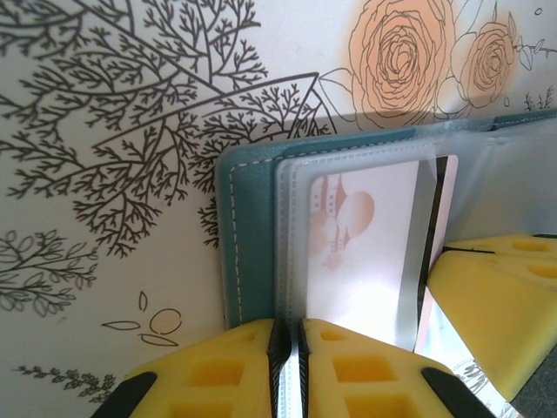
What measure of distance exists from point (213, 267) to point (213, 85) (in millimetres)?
41

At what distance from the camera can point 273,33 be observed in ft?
0.230

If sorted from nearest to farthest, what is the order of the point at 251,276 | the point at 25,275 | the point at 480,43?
1. the point at 25,275
2. the point at 251,276
3. the point at 480,43

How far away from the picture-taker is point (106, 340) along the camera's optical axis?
0.073 meters

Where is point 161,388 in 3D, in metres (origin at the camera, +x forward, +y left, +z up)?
(0.058, 0.021, -0.031)

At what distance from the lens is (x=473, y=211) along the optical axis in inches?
4.63

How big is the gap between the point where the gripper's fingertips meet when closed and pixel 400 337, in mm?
50

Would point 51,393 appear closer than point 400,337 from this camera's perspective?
Yes

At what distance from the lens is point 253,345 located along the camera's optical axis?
0.241ft

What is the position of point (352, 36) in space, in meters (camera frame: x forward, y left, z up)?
(0.080, -0.017, 0.041)

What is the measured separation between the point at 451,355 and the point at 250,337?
0.111 m

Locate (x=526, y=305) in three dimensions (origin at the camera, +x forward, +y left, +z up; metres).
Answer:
(0.085, -0.062, -0.024)

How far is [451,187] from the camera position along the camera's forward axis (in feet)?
0.341

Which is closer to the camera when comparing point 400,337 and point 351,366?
point 351,366

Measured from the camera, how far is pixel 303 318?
3.52 inches

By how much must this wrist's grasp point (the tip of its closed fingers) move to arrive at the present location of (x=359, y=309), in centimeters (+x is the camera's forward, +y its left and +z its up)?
(1.0, -2.2, 0.4)

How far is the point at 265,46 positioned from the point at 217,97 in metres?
0.015

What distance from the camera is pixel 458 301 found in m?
0.103

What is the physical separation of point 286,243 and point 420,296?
63 millimetres

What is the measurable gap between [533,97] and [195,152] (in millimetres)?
136

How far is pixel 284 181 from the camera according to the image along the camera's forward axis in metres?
0.075

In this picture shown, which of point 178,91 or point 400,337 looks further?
point 400,337

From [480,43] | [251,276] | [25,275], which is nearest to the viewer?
[25,275]

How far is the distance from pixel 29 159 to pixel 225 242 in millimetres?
39

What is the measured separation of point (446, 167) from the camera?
0.328 ft

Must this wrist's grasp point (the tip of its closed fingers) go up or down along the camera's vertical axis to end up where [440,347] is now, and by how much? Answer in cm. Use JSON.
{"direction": "down", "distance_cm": 2.2}

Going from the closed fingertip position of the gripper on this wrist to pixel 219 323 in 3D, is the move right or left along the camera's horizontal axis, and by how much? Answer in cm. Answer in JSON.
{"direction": "left", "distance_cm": 1.8}
